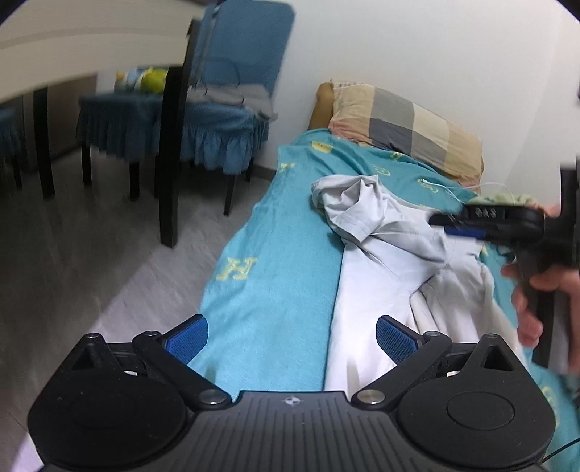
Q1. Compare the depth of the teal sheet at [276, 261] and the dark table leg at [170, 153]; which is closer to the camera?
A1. teal sheet

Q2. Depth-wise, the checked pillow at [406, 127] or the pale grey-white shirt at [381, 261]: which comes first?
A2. pale grey-white shirt

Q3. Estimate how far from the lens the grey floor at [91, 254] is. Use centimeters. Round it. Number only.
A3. 71

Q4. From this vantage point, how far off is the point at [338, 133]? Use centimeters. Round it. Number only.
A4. 86

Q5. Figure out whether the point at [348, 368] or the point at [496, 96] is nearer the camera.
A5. point at [348, 368]

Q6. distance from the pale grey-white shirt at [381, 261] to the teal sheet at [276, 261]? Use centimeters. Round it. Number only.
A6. 12

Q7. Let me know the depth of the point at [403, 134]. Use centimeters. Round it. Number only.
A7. 86

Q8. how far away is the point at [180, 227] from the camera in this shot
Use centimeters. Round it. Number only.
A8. 93

